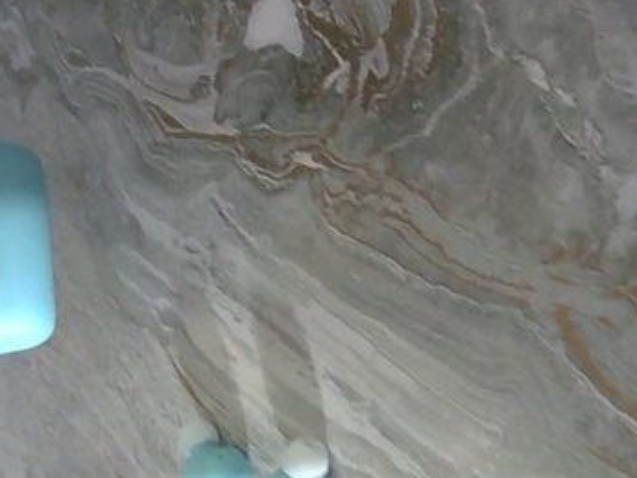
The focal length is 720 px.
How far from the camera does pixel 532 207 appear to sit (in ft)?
0.480

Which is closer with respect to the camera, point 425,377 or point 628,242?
point 628,242

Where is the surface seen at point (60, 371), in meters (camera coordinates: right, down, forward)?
(-0.097, 0.051, 0.285)

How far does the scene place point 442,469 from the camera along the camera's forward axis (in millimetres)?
167

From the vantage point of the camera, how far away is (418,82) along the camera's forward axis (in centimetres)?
16.4

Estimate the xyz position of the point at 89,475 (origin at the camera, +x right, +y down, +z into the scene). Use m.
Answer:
(-0.085, 0.089, 0.277)

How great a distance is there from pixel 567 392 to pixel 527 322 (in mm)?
17

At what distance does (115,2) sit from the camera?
0.240 m

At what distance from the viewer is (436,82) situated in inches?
6.31

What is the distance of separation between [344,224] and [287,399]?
0.178 feet

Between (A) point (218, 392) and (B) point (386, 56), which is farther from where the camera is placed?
(A) point (218, 392)

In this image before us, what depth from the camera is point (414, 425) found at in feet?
0.562

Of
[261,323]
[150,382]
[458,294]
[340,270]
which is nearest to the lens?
[458,294]

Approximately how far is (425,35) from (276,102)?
0.049 m

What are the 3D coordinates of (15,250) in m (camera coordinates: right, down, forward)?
(-0.078, 0.003, 0.199)

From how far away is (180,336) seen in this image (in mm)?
232

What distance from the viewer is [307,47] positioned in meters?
0.186

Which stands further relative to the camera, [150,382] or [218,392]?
[150,382]

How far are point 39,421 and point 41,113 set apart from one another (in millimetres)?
121

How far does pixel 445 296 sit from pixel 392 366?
0.080ft

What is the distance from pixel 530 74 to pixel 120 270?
158 mm

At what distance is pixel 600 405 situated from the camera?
0.138 meters

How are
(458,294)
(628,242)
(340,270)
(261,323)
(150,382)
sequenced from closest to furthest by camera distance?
(628,242) < (458,294) < (340,270) < (261,323) < (150,382)
